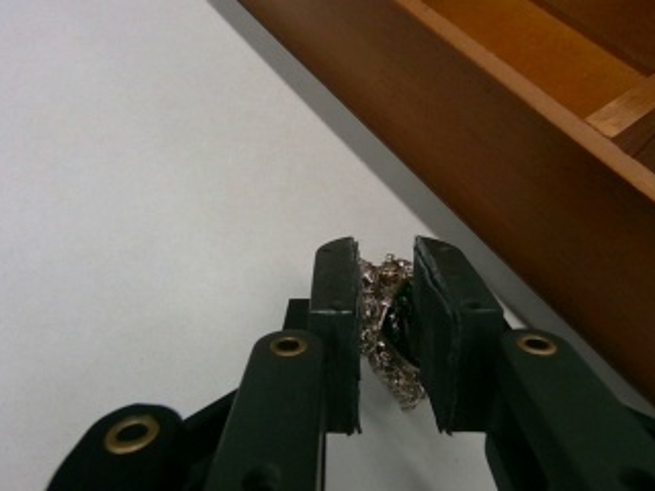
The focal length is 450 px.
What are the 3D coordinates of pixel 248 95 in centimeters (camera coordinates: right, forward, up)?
(-3.0, 17.2, 5.8)

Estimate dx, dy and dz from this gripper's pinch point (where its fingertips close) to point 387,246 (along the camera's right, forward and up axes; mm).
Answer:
(6, 26, 6)

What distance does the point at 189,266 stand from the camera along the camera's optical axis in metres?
0.13

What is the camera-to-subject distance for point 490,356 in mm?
71

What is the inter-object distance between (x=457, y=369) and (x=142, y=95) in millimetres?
154

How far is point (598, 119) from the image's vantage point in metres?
0.10

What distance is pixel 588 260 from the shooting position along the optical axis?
0.11 metres

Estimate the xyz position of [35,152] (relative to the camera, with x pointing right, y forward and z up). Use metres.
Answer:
(-0.098, 0.153, 0.032)

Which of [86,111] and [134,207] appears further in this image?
[86,111]

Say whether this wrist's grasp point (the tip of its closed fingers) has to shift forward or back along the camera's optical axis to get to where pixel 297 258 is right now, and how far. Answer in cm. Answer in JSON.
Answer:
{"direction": "forward", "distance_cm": 2.3}

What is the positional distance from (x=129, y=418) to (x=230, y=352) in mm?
61

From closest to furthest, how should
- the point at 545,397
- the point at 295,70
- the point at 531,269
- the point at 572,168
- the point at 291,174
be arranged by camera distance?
the point at 545,397
the point at 572,168
the point at 531,269
the point at 291,174
the point at 295,70

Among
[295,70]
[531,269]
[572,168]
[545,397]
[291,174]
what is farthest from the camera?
[295,70]

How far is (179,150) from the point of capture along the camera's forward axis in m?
0.16

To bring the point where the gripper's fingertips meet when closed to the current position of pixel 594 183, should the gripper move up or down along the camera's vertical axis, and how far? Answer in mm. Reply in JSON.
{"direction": "up", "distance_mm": 20}

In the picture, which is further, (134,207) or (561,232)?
(134,207)

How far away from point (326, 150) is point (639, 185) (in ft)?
0.32

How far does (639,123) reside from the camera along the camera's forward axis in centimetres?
10.3

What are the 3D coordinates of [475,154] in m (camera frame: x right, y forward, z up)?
(0.042, 0.123, 0.026)

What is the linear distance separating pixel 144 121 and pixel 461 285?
0.441 ft

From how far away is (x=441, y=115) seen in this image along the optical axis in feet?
0.42

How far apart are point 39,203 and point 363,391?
11.7 cm

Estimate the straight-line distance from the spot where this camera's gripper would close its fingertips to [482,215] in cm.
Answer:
4.4

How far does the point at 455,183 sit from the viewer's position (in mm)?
137

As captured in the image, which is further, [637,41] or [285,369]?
[637,41]

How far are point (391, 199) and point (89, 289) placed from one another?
95mm

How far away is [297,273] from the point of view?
13.2cm
